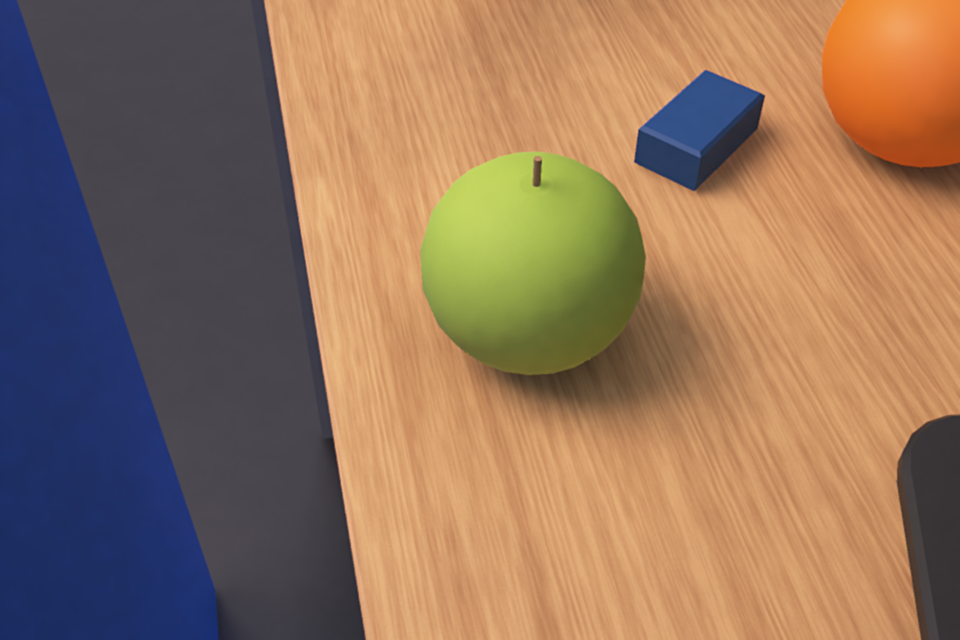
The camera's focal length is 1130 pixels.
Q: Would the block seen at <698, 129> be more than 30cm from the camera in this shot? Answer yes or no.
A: yes
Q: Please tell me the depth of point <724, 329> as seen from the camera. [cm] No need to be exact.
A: The depth is 40cm.
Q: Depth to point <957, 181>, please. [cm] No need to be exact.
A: Looks like 45cm.
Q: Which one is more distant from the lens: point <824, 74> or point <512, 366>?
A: Looks like point <824, 74>.
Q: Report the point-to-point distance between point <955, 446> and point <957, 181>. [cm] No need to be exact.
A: Approximately 14cm.
